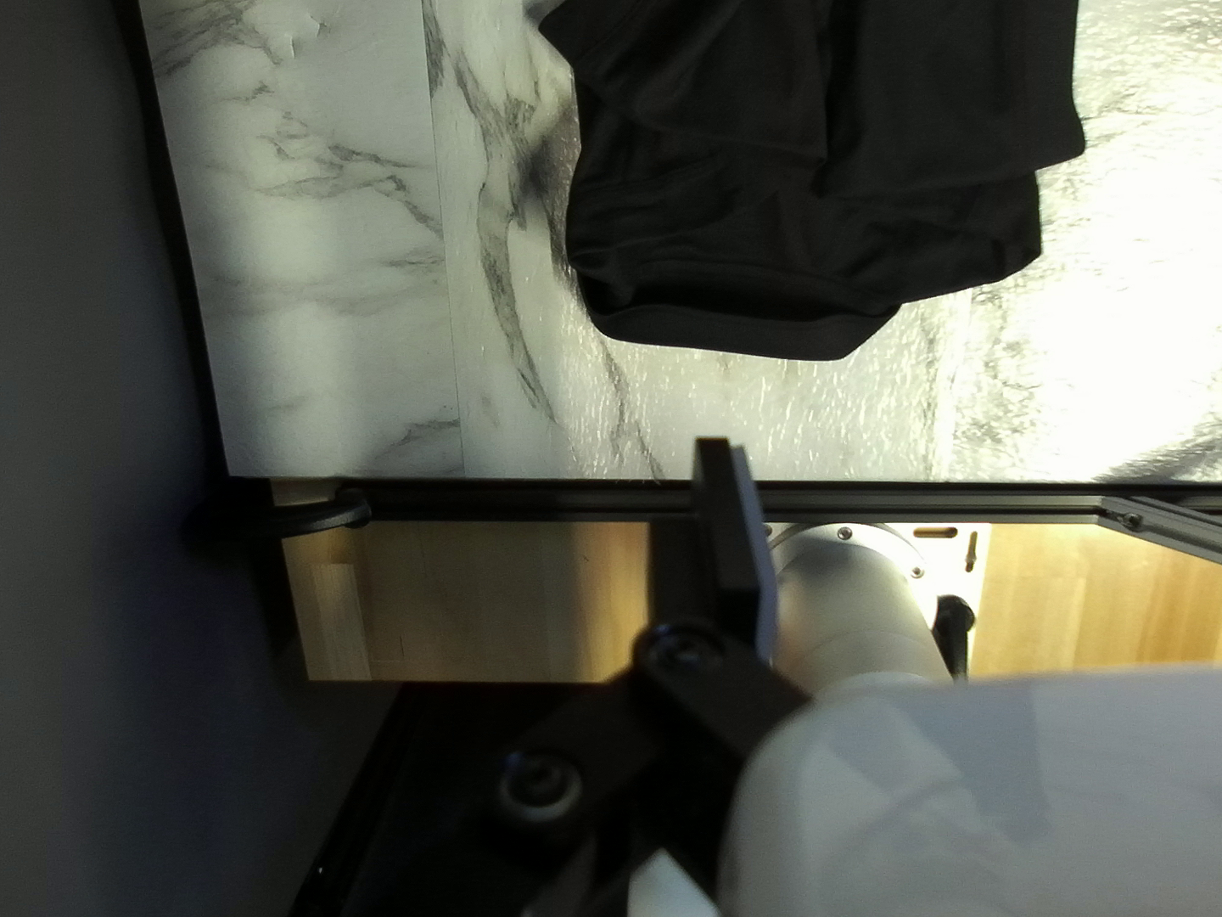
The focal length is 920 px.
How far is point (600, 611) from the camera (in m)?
0.640
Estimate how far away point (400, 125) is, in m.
0.516
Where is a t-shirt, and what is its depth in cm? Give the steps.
Position in the image: (824, 135)
Edges: (573, 179), (1034, 179)
Span in pixels = 1034 − 573 = 461 px
Real span ≈ 24.8 cm
Depth = focal length × real span ÷ span in pixels = 920 × 24.8 ÷ 461 = 49.5 cm
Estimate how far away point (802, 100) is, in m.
0.475
